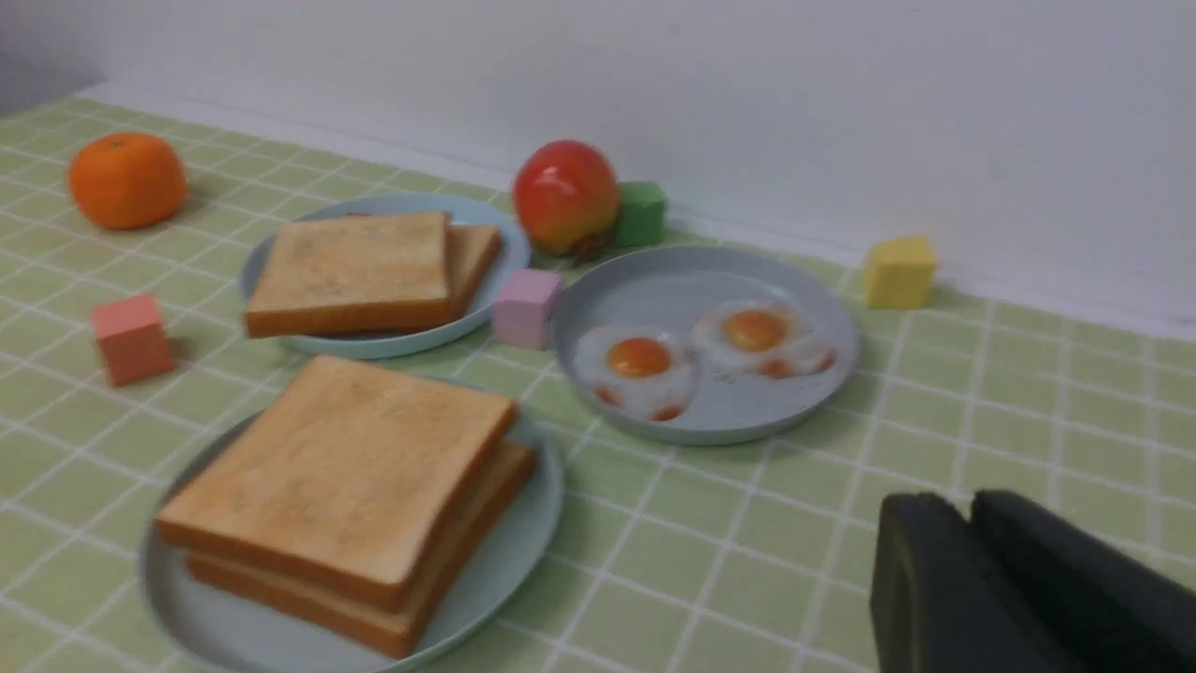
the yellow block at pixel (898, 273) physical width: 4.4 centimeters
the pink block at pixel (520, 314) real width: 3.4 centimeters
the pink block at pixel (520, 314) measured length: 5.0 centimeters
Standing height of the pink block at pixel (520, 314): 3.5 centimeters
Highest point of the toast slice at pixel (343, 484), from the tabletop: 4.5 centimeters
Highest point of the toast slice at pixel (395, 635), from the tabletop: 2.1 centimeters
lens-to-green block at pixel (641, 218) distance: 61.3 centimeters
